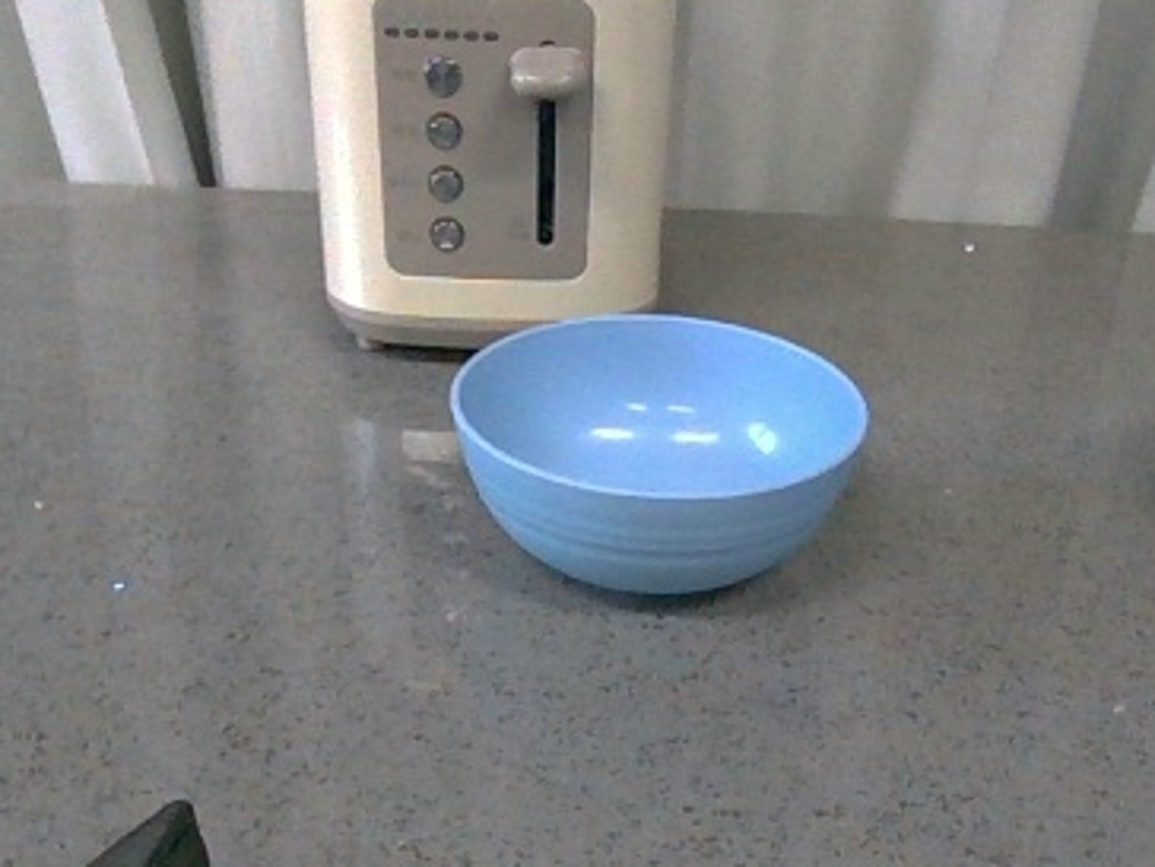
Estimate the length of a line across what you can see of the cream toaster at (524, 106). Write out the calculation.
Real size ≈ 14.3 cm
Edge pixels: (312, 106), (667, 106)
Size in the image = 667 − 312 = 355 px
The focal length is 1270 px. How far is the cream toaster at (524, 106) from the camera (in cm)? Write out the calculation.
Depth = focal length × real size / size in the image = 1270 × 14.3 / 355 = 51.2 cm
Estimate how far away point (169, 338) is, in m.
0.585
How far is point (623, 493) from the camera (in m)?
0.362
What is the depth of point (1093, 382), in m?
0.580
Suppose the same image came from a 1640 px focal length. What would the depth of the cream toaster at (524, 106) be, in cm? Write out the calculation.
Depth = focal length × real size / size in the image = 1640 × 14.3 / 355 = 66.1 cm
